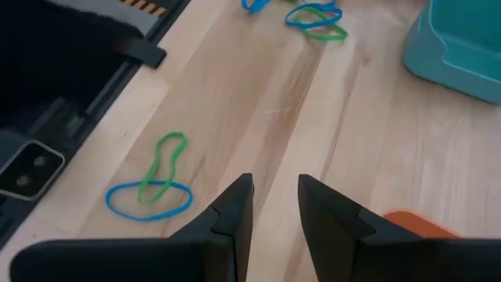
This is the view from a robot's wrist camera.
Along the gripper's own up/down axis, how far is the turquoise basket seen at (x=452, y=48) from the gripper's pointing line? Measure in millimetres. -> 55 up
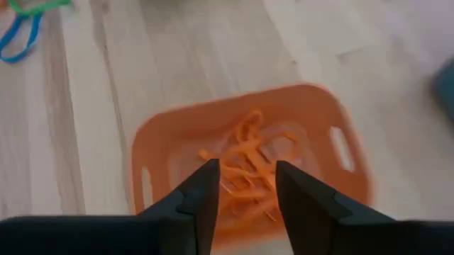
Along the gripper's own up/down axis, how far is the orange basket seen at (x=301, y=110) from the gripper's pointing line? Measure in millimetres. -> 3 up
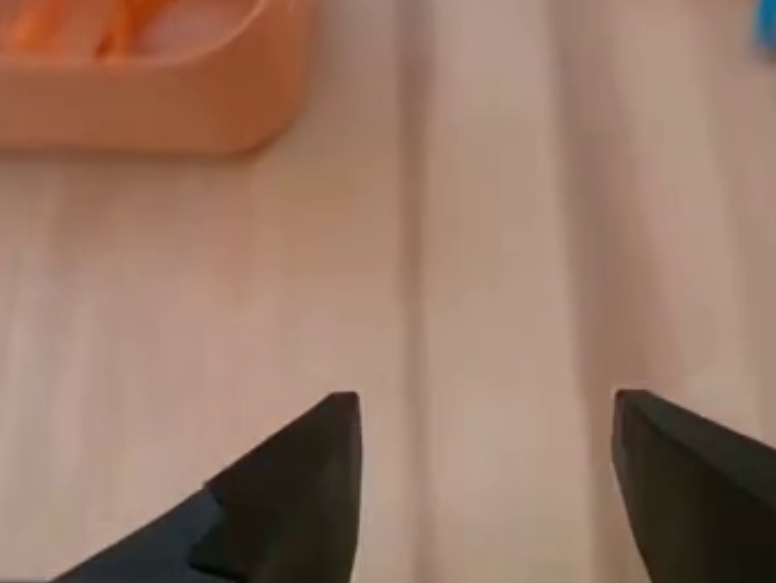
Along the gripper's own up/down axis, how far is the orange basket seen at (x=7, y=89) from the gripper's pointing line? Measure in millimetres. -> 43 up
